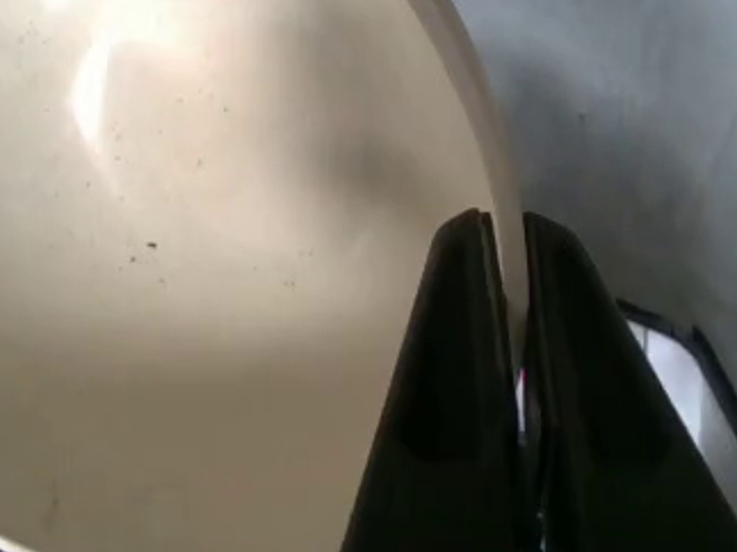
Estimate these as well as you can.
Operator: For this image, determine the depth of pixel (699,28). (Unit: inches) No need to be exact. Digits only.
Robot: 23
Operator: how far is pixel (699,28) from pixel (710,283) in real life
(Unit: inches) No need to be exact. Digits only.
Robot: 9
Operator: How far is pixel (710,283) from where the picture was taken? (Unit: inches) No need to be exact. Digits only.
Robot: 24
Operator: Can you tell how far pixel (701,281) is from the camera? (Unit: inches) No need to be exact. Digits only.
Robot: 24
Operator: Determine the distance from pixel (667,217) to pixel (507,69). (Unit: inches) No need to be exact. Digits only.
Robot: 8
